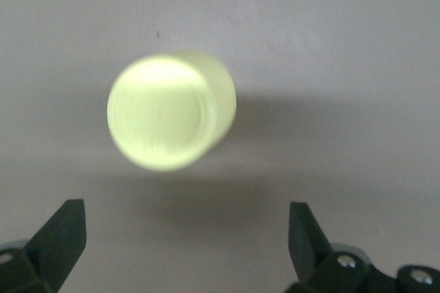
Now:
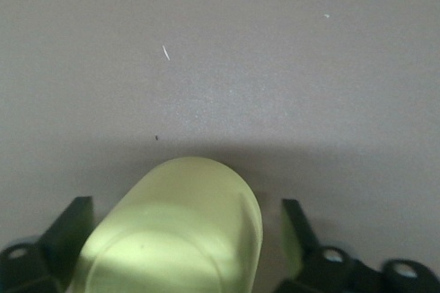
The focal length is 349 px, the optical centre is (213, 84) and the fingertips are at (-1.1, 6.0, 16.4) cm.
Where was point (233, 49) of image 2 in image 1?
out of view
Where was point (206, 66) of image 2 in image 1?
out of view
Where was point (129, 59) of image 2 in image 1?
out of view
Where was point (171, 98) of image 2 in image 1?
[169, 4]
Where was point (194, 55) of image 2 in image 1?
out of view
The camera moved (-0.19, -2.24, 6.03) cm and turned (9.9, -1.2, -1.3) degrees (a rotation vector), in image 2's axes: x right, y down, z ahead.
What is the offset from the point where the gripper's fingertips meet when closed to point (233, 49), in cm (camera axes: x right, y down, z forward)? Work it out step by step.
Same point in image 1: out of view, so can't triangulate
Depth by eye ~ 20.2 cm
Right of the camera = (x - centre x) * depth / focal length = (233 - 213) * 20.2 / 349 = 1.2 cm
Down from the camera = (y - centre y) * depth / focal length = (49 - 84) * 20.2 / 349 = -2.0 cm
Offset = (right, down, depth) - fingertips = (1.2, -2.0, 20.2) - (-1.1, 6.0, 16.4) = (2.3, -8.0, 3.8) cm
Between the fingers? no
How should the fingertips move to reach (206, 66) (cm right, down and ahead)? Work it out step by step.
Same point in image 1: out of view, so can't triangulate
Depth by eye ~ 20.2 cm
Right of the camera = (x - centre x) * depth / focal length = (206 - 213) * 20.2 / 349 = -0.4 cm
Down from the camera = (y - centre y) * depth / focal length = (66 - 84) * 20.2 / 349 = -1.0 cm
Offset = (right, down, depth) - fingertips = (-0.4, -1.0, 20.2) - (-1.1, 6.0, 16.4) = (0.7, -7.0, 3.8) cm
Between the fingers? no
